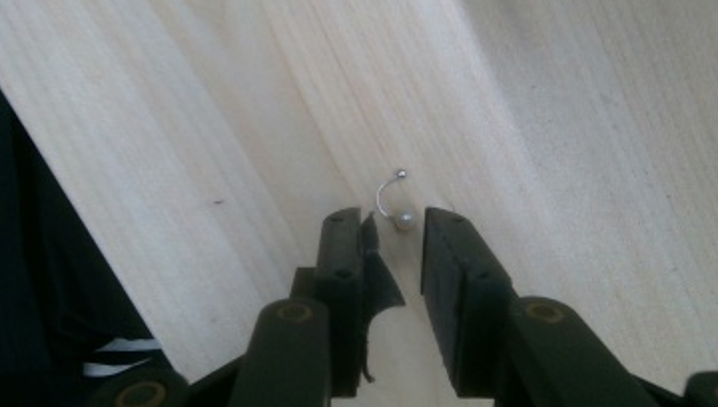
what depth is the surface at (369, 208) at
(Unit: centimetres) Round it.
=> 12
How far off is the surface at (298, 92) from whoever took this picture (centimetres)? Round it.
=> 12
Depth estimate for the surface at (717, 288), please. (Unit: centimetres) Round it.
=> 13
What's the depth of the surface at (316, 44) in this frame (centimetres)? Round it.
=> 12
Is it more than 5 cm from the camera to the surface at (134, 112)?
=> yep
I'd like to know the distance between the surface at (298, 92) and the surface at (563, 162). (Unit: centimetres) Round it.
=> 7
